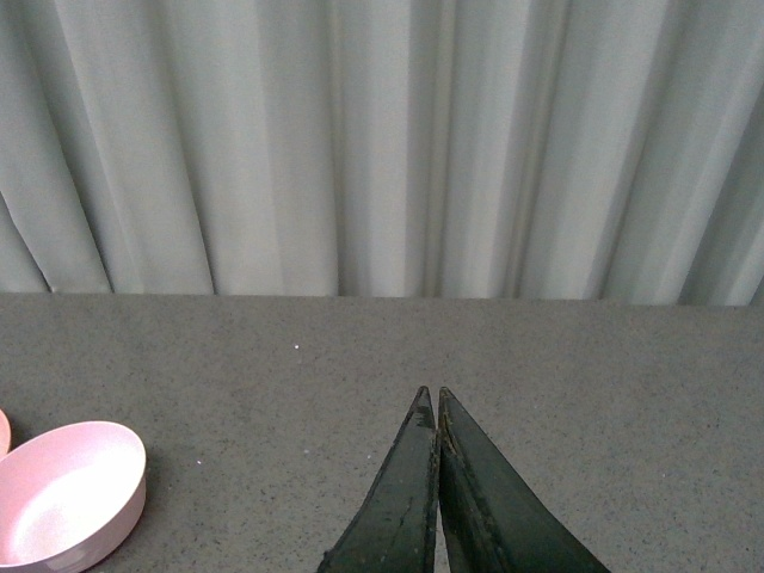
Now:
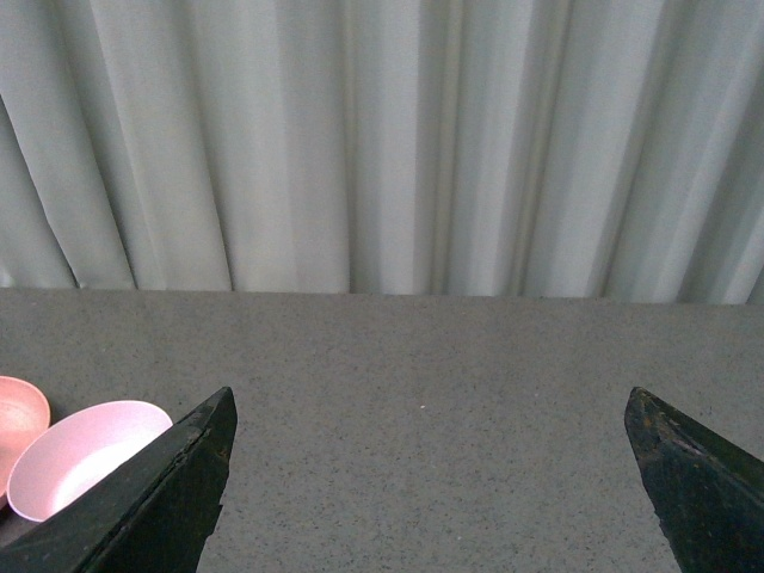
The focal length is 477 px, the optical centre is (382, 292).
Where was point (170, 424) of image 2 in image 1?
[140, 447]
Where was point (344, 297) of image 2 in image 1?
[332, 301]
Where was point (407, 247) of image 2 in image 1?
[398, 248]
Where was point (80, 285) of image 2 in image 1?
[52, 289]
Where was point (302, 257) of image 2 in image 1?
[288, 259]
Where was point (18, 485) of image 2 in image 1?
out of view
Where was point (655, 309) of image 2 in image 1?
[657, 312]
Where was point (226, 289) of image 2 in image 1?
[207, 292]
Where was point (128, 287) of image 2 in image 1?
[103, 290]
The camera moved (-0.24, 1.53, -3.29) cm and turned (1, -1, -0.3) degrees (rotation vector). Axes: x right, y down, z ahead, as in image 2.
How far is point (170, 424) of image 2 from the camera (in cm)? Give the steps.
In image 1: (140, 447)
Lens distortion: small
Corrected for the turn = (140, 447) rotated by (-1, 1, 0.3) degrees = (148, 454)
Disparity in y = 454 - 424 = 30 px
Pixels from centre = 454 - 292 = 162 px
Depth = (focal length * move down - pixels from centre * move ahead) / disparity = (477 * 1.53 - 162 * (-3.29)) / 30 = (729.81 - (-532.98)) / 30 = 1262.79 / 30 = 42.1 cm
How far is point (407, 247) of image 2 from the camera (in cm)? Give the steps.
In image 1: (398, 248)
Lens distortion: small
Corrected for the turn = (398, 248) rotated by (-1, 1, 0.3) degrees = (407, 256)
Disparity in y = 256 - 247 = 9 px, too small to triangulate
Estimated depth ~ 66.7 cm
